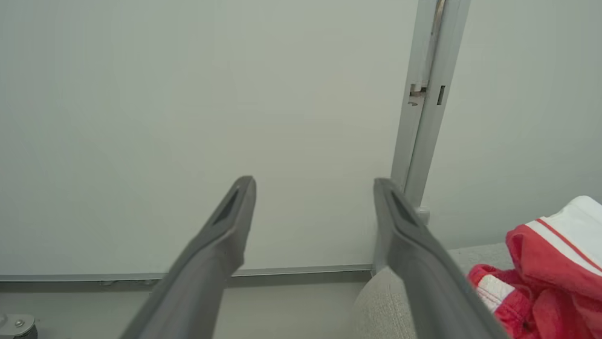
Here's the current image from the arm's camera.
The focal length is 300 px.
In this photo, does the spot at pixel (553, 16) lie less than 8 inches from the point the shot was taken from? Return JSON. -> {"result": false}
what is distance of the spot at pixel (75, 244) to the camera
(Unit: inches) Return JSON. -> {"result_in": 22.7}
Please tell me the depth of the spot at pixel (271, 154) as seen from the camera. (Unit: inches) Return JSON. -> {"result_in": 20.5}
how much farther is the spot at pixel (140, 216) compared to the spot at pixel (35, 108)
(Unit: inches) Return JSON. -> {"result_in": 4.4}
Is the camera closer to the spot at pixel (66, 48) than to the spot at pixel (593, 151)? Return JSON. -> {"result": true}
